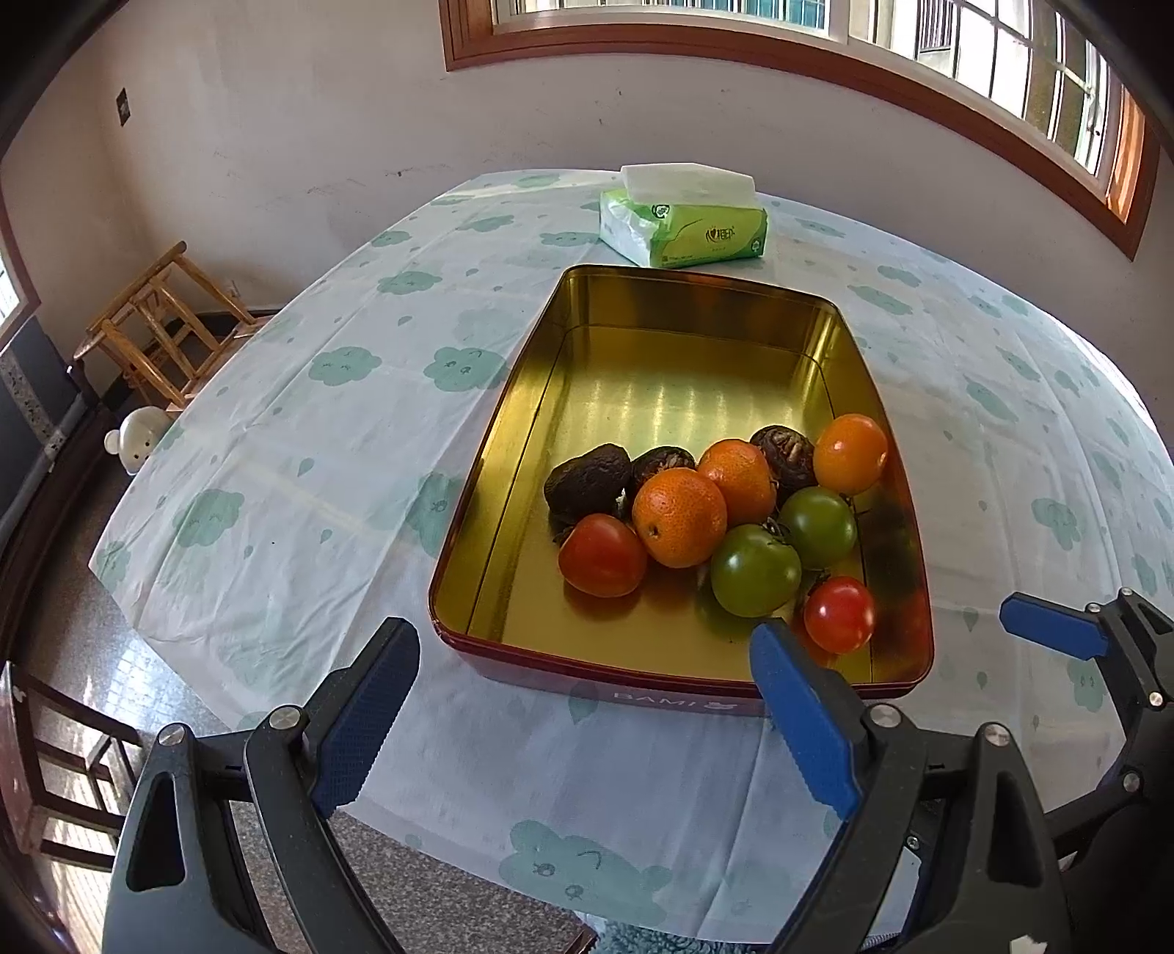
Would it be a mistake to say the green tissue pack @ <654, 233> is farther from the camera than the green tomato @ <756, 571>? No.
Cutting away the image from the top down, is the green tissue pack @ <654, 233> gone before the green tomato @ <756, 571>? Yes.
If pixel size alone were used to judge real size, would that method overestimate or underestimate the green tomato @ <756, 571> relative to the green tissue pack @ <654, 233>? Overestimate.
